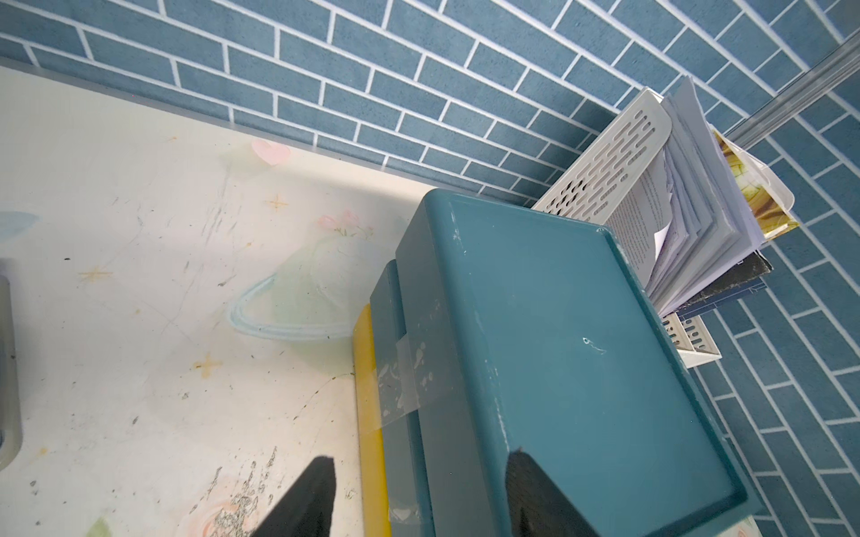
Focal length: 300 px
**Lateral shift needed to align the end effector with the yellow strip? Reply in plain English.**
About 4.2 cm to the left.

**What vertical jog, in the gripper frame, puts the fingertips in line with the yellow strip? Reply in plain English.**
You need 18.4 cm down.

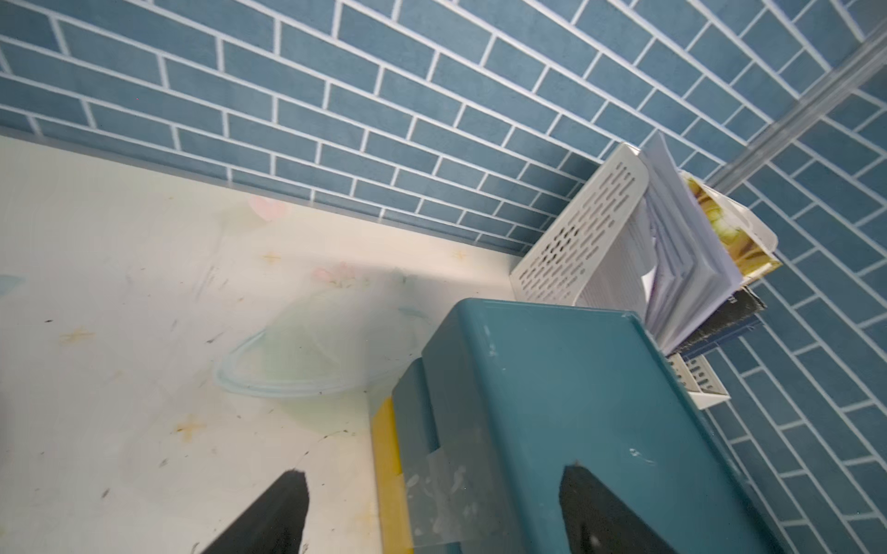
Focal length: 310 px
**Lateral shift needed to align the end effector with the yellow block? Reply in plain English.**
About 4.5 cm to the left.

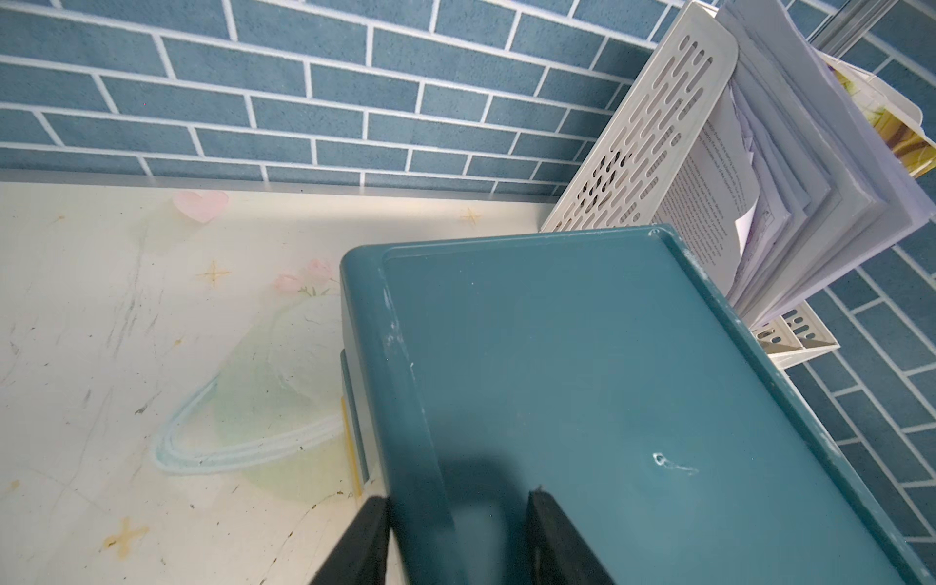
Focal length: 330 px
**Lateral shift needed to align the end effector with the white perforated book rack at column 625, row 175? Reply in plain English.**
About 18.5 cm to the right.

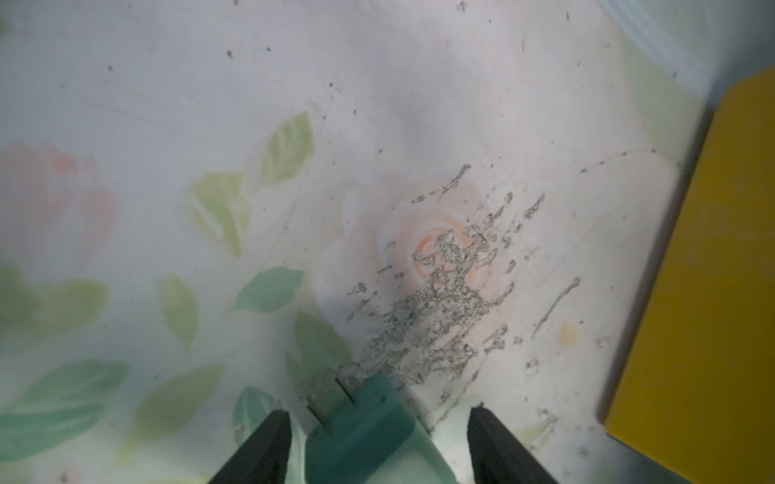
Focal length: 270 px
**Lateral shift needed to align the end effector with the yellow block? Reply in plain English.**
About 14.0 cm to the right.

